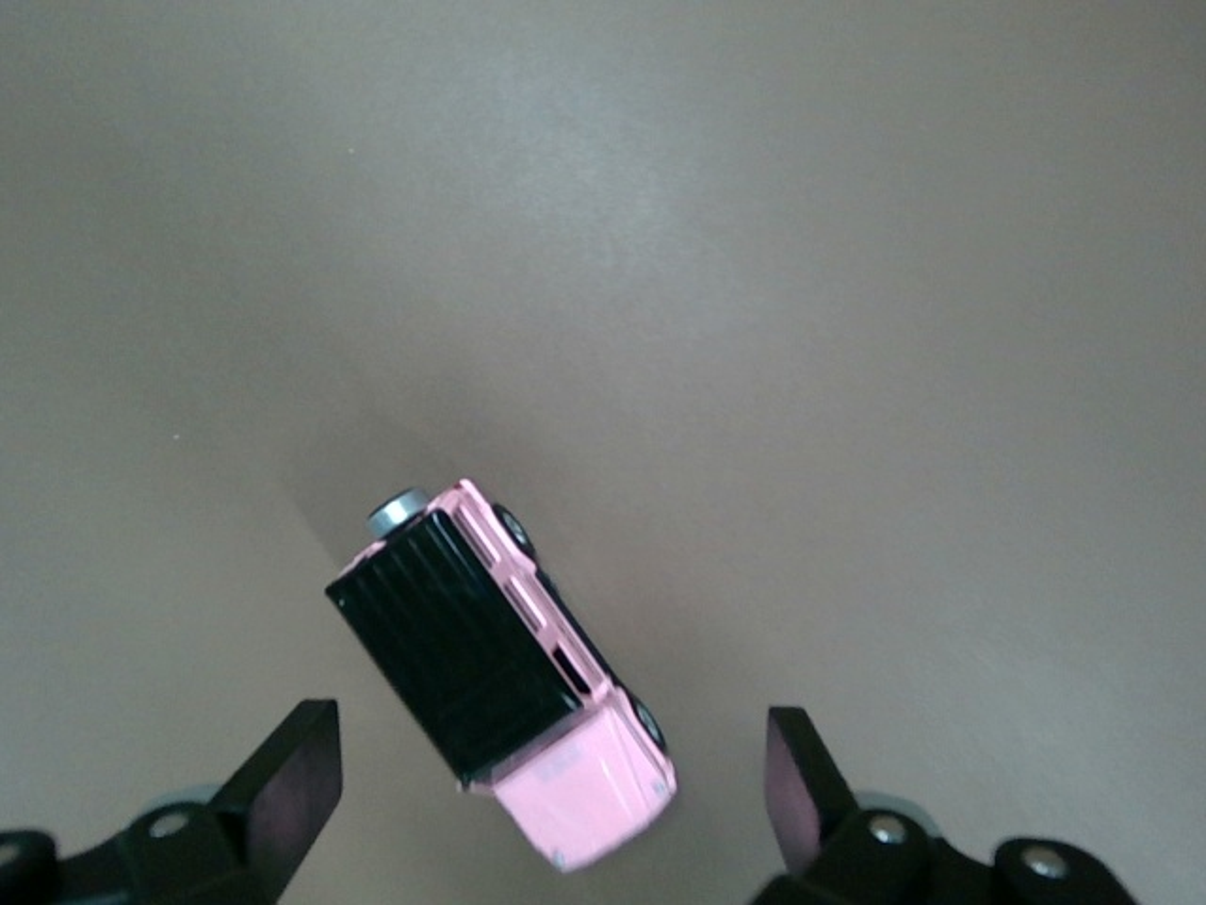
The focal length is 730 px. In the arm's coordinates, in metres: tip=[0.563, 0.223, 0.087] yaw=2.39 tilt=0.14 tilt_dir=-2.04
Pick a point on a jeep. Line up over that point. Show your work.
Jeep: pixel (507, 674)
Where the gripper would land: (572, 676)
Offset right in the image ≈ -0.017 m
Offset up in the image ≈ 0.002 m
Image right, in the arm's axes = (cos(yaw), sin(yaw)) = (cos(2.39), sin(2.39)) = (-0.731, 0.683)
Image up, in the arm's axes = (-sin(yaw), cos(yaw)) = (-0.683, -0.731)
Move = offset right × image right + offset up × image up = -0.017 × (-0.731, 0.683) + 0.002 × (-0.683, -0.731) = (0.011, -0.013) m
New position = tip + move = (0.563, 0.223) + (0.011, -0.013) = (0.574, 0.210) m
Length of the move = √(0.011² + (-0.013)²) = 0.017 m
Already lined up (within 0.02 m)? 0.017 < 0.02, so yes
